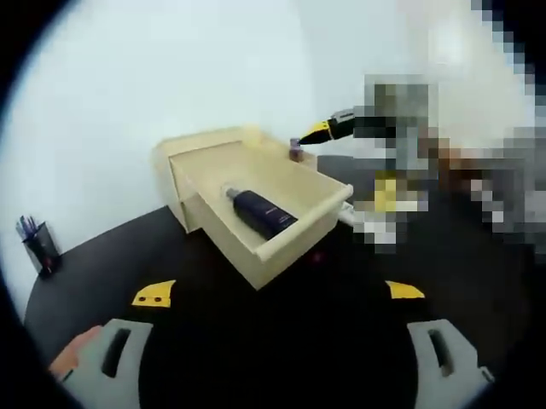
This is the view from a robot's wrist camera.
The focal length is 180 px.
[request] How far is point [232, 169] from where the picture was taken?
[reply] 28.7 centimeters
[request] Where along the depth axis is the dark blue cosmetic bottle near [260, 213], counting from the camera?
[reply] 17.8 centimeters
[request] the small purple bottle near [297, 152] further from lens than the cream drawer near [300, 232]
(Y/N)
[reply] Y
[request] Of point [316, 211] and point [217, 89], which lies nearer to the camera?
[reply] point [316, 211]
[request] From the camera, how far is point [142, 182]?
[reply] 34.3 centimeters
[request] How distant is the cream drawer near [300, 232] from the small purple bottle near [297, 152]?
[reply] 33.6 centimeters
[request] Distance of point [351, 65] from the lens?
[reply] 54.5 centimeters
